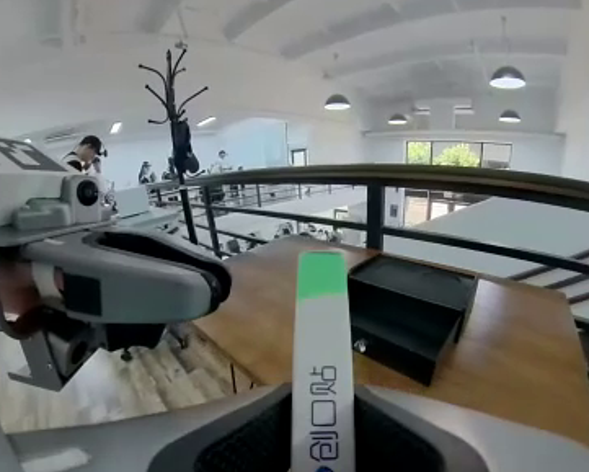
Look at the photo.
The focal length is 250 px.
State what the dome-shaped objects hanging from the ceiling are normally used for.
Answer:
They are normally used to light the room.
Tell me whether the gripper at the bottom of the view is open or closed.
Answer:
Closed on an object
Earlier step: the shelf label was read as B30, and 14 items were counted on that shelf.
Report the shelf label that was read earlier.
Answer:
The shelf label was read as B30.
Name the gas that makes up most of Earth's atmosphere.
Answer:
Nitrogen makes up most of Earth's atmosphere.
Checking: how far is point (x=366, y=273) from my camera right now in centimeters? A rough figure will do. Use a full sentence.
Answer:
From the viewpoint of this photo, point (x=366, y=273) is 50cm away.
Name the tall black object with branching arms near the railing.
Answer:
A coat rack
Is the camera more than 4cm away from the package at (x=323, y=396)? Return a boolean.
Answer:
True
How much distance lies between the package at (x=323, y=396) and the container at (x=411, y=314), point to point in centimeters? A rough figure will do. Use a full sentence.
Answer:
The distance of the package at (x=323, y=396) from the container at (x=411, y=314) is about 38cm.
